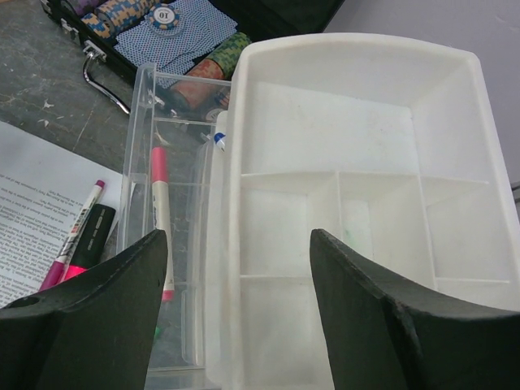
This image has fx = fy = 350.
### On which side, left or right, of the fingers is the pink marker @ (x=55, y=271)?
left

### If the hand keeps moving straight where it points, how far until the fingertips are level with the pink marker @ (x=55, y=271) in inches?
about 3.5 in

